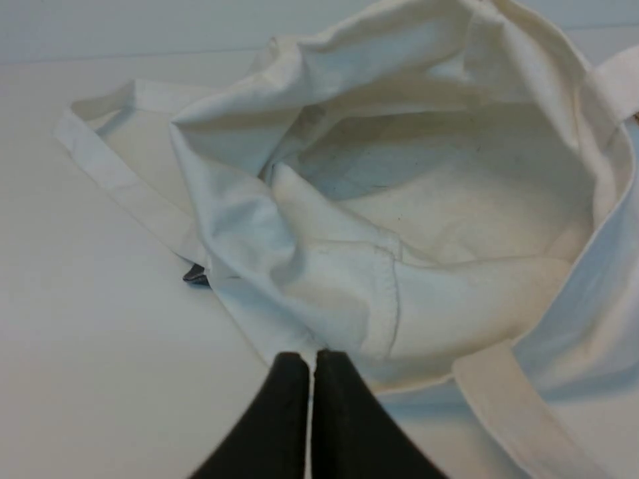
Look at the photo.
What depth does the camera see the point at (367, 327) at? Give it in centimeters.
It's about 26.8 cm away.
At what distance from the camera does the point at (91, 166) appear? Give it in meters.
About 0.401 m from the camera.
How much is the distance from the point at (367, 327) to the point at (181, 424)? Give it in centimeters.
roughly 9.2 cm
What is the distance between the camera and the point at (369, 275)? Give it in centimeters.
Roughly 27.3 cm.
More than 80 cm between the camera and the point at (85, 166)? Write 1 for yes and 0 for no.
0
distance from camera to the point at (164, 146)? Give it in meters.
0.422 m or so.
